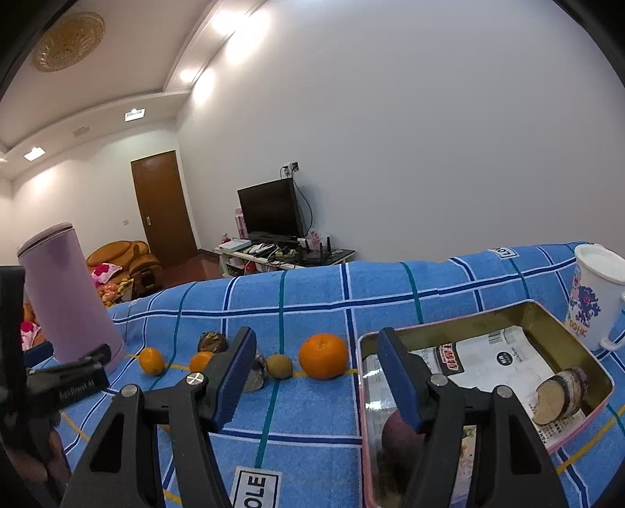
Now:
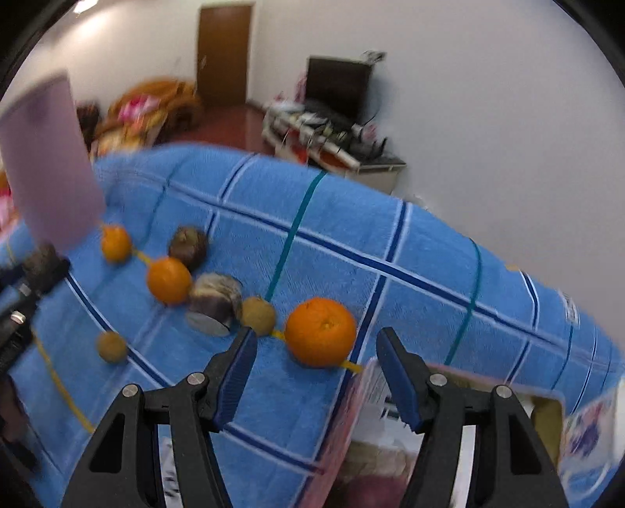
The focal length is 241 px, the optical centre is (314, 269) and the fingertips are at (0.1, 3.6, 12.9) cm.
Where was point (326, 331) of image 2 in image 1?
[324, 346]
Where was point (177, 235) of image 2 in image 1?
[202, 337]
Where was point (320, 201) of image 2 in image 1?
[290, 285]
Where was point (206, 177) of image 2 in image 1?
[208, 300]
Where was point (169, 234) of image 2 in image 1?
[195, 341]
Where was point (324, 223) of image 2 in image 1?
[298, 296]
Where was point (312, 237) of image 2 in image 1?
[294, 308]
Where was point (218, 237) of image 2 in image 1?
[231, 333]
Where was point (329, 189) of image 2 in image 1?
[292, 276]
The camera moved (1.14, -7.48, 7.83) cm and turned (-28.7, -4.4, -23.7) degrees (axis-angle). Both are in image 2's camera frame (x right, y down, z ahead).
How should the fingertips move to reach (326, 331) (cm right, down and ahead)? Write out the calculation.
Match in image 1: (324, 346)
Lens distortion: small
With the camera's turn undone = (324, 346) rotated by (28.7, 4.4, 23.7) degrees = (336, 227)
Parallax in y = 227 - 331 = -104 px
Pixels from centre = 227 - 269 = -42 px
Depth = (focal length * move down - pixels from centre * move ahead) / parallax = (241 * (-7.48) - (-42) * 7.83) / (-104) = (-1802.68 - (-328.86)) / (-104) = -1473.82 / (-104) = 14.2 cm
Right of the camera = (x - centre x) * depth / focal length = (326 - 314) * 14.2 / 241 = 0.7 cm
Down from the camera = (y - centre y) * depth / focal length = (331 - 269) * 14.2 / 241 = 3.7 cm
Offset = (right, down, depth) - fingertips = (0.7, 3.7, 14.2) - (0.1, 3.6, 12.9) = (0.6, 0.1, 1.3) cm
Would closing now pinch that exact spot? maybe
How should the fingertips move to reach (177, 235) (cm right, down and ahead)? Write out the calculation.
Match in image 1: (202, 337)
Lens distortion: too large to triangulate
Depth by eye ~ 18.9 cm
Right of the camera ~ -12.4 cm
Down from the camera ~ -3.0 cm
Offset = (right, down, depth) - fingertips = (-12.4, -3.0, 18.9) - (0.1, 3.6, 12.9) = (-12.5, -6.6, 6.0) cm
Would closing now pinch that exact spot? no
